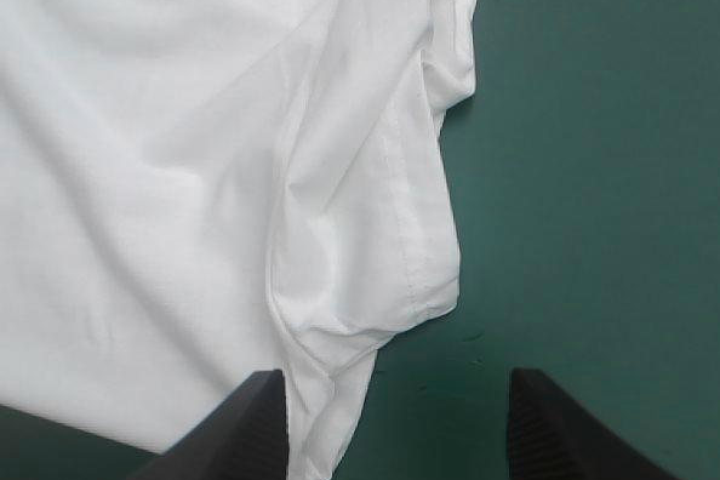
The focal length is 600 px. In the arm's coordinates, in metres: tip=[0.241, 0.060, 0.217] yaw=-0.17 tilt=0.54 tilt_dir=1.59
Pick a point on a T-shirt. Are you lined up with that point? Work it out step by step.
T-shirt: pixel (224, 201)
Going straight down, the gripper lands at: (422, 381)
Gap right in the picture ≈ -0.092 m
Gap up in the picture ≈ 0.080 m
Picture right, in the arm's axes = (cos(yaw), sin(yaw)) = (cos(-0.17), sin(-0.17)) = (0.986, -0.169)
Picture up, in the arm's axes = (-sin(yaw), cos(yaw)) = (0.169, 0.986)
Move = gap right * picture right + gap up * picture up = -0.092 * (0.986, -0.169) + 0.080 * (0.169, 0.986) = (-0.077, 0.094) m
New position = tip + move = (0.241, 0.060) + (-0.077, 0.094) = (0.164, 0.154) m
Length of the move = sqrt((-0.077)^2 + 0.094^2) = 0.122 m
Lined up (within 0.02 m)? 0.122 >= 0.02, so no
